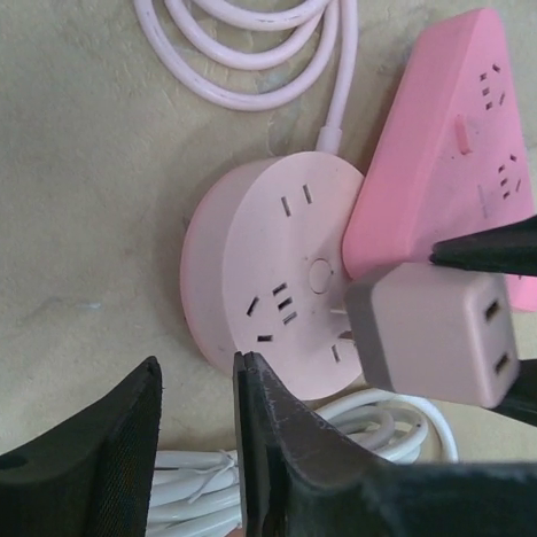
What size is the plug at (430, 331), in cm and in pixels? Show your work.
Physical size ≈ 5.1 cm
Edges: (350, 320), (515, 344)
Apparent size = √((515 − 350)² + (344 − 320)²) = 167 px
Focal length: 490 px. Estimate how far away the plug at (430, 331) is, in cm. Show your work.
Distance from the camera = focal length × physical size / apparent size = 490 × 5.1 / 167 = 15.0 cm
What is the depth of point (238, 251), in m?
0.175
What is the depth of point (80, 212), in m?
0.195
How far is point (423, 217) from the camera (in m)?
0.187
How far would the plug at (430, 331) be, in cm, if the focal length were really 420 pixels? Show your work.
Distance from the camera = focal length × physical size / apparent size = 420 × 5.1 / 167 = 12.8 cm
